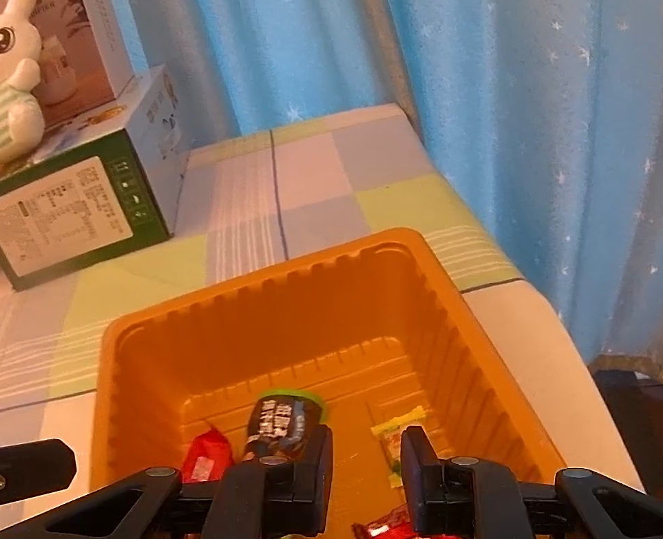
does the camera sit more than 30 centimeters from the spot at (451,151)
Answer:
yes
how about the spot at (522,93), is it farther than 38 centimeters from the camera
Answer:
yes
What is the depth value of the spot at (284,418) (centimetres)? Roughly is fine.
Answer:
approx. 29 centimeters
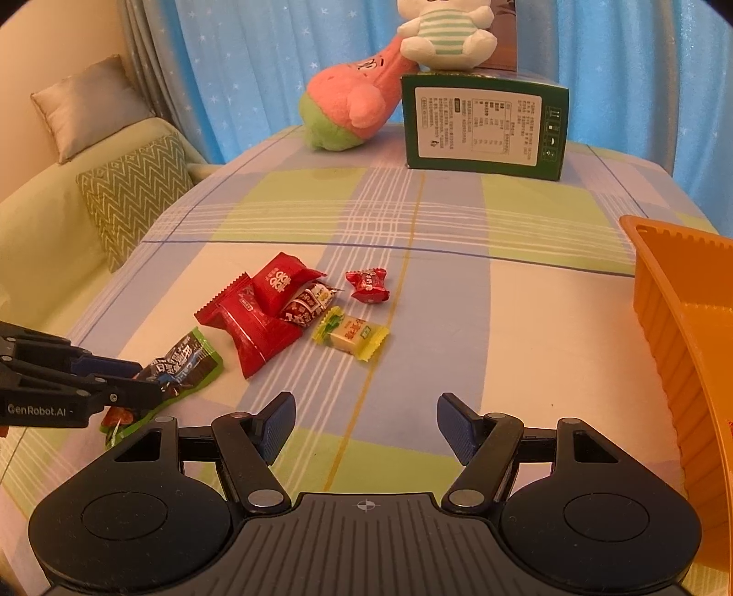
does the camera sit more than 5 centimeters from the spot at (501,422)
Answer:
yes
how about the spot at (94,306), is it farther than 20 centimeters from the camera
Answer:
yes
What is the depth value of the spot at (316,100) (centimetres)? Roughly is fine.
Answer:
approx. 43 centimeters
